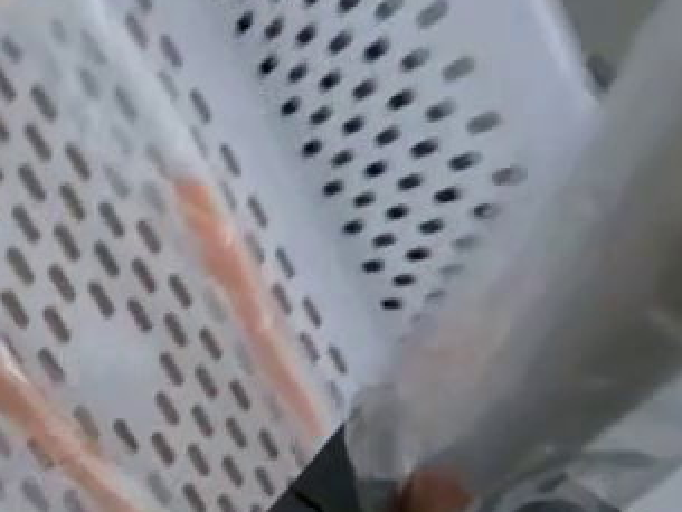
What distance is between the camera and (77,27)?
0.543ft

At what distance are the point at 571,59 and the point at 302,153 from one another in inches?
3.04

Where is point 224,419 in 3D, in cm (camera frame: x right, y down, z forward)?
(-2.8, 3.9, 17.1)

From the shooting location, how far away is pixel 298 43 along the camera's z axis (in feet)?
0.532

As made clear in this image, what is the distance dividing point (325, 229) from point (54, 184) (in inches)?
2.59

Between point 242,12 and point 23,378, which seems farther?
point 242,12

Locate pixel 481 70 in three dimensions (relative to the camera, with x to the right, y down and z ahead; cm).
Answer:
(2.5, -3.2, 12.9)

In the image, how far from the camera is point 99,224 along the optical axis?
0.163 metres

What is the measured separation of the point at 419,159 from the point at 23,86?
0.087m

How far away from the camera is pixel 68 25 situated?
0.165m

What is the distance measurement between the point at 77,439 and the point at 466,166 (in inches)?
3.96

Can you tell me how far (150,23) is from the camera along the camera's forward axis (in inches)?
6.81

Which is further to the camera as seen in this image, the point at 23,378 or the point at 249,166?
the point at 249,166

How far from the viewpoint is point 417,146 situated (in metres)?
0.152

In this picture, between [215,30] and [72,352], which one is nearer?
[72,352]

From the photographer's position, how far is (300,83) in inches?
6.60

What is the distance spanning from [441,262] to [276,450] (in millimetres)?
62

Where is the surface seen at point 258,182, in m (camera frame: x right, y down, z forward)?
(-0.021, -0.018, 0.182)

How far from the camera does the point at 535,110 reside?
0.125 m

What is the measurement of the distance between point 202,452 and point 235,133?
0.077 meters

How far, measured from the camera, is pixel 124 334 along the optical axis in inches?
6.39
